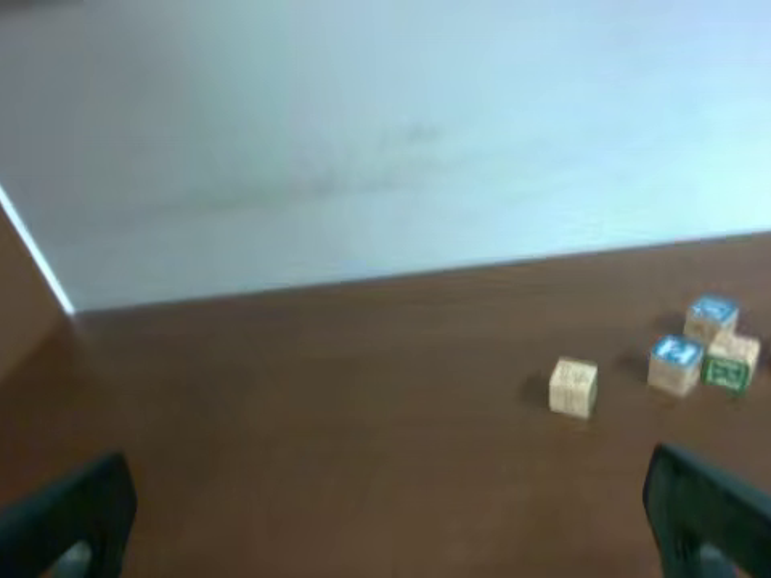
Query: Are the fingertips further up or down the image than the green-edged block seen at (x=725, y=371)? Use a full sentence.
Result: The fingertips are further down in the image.
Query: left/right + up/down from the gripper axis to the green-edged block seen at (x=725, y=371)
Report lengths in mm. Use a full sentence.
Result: Aligning the claw with the green-edged block seen at (x=725, y=371) in the gripper frame takes 261 mm to the right and 164 mm down.
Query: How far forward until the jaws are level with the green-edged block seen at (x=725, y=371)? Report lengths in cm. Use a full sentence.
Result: The forward distance from the fingertips along the gripper's axis to the green-edged block seen at (x=725, y=371) is 26.7 cm.
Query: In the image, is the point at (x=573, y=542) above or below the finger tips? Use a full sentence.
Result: In the image, the point at (x=573, y=542) is below the finger tips.
